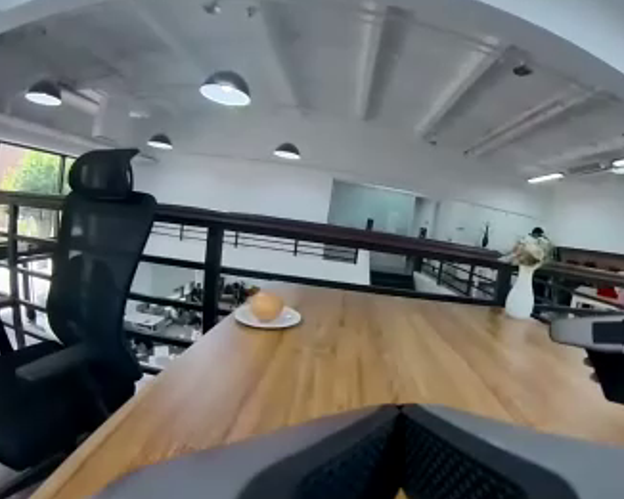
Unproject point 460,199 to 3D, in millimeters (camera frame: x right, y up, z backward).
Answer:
(3431, 1209, -6108)

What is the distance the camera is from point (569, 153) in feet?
13.605

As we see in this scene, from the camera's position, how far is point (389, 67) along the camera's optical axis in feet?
13.478

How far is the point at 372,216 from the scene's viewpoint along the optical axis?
696.6 cm

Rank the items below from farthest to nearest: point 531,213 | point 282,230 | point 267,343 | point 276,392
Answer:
point 531,213 > point 282,230 > point 267,343 > point 276,392

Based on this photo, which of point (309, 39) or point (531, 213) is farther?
point (531, 213)

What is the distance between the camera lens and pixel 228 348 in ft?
1.771

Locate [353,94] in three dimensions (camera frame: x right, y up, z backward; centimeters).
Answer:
(70.2, 308.1, -531.4)

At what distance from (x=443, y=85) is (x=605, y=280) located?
429.3 cm

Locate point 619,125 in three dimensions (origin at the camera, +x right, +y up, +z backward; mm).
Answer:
(4660, 2082, -2706)

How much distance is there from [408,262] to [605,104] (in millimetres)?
5197

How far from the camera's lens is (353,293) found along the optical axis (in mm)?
1054

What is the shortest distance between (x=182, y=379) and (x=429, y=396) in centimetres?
39.1

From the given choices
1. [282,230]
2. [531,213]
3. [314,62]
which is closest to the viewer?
[282,230]

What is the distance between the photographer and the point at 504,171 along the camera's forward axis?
592.8 cm

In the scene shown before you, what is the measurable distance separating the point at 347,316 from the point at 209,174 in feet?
22.303

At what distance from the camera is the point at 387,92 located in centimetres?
487.3

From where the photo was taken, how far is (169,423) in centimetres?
32.4

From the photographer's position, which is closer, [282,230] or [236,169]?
[282,230]

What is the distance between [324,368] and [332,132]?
6.634 meters

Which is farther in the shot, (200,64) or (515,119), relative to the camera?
(200,64)

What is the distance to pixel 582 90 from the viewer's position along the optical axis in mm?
2509

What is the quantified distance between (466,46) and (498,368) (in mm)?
4195
